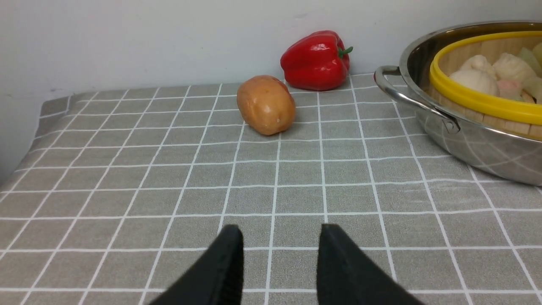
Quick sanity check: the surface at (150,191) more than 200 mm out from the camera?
Yes
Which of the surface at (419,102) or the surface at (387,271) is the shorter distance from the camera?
The surface at (387,271)
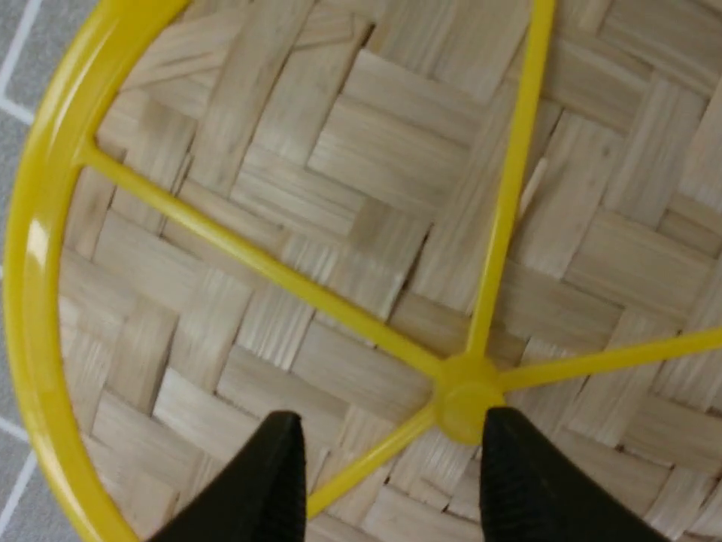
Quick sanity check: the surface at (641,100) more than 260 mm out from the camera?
No
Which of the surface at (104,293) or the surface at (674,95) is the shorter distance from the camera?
The surface at (674,95)
